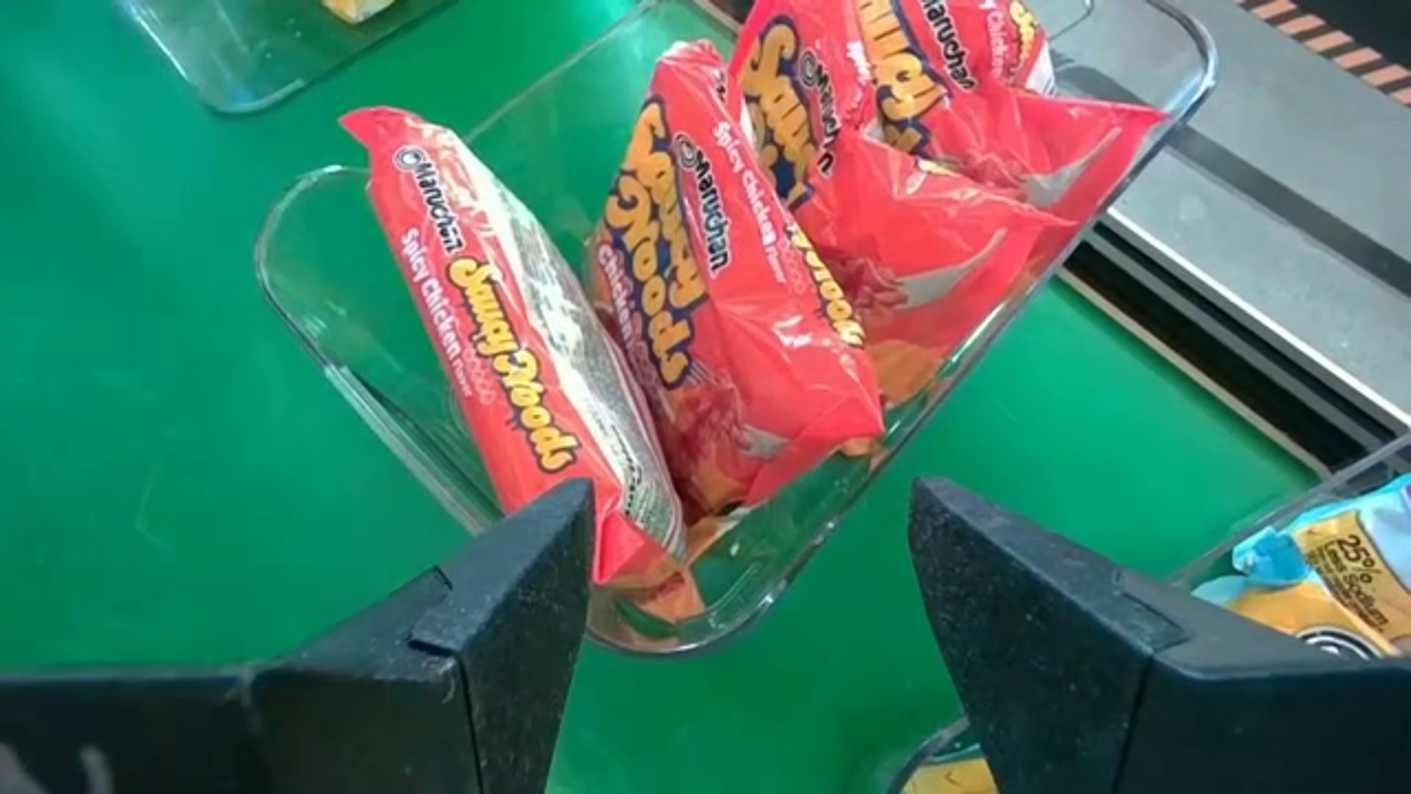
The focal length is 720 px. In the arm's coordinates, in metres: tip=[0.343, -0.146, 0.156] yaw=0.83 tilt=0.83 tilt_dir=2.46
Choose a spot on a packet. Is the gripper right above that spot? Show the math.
Packet: at (541, 384)
Where the gripper would land: (758, 650)
Offset right in the image ≈ -0.049 m
Offset up in the image ≈ 0.042 m
Image right, in the arm's axes = (cos(yaw), sin(yaw)) = (cos(0.83), sin(0.83)) = (0.675, 0.738)
Image up, in the arm's axes = (-sin(yaw), cos(yaw)) = (-0.738, 0.675)
Move = offset right × image right + offset up × image up = -0.049 × (0.675, 0.738) + 0.042 × (-0.738, 0.675) = (-0.064, -0.008) m
Target = tip + move = (0.343, -0.146) + (-0.064, -0.008) = (0.279, -0.154) m
Length of the move = √((-0.064)² + (-0.008)²) = 0.064 m
Lined up (within 0.02 m)? 0.064 ≥ 0.02, so no
